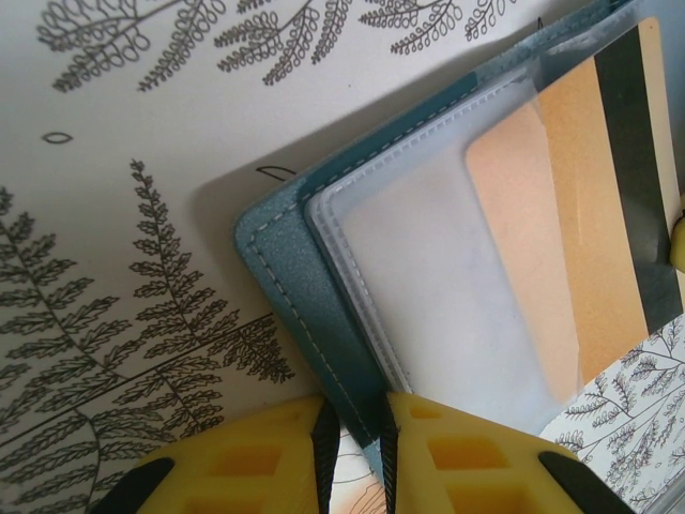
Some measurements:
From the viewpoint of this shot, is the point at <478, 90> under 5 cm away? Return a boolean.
False
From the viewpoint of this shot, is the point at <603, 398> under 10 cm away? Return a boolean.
False
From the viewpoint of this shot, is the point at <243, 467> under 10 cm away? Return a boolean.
True
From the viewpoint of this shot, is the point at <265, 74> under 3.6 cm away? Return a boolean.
False
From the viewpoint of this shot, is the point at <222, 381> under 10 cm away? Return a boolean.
True
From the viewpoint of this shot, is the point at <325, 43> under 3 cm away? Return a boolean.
False
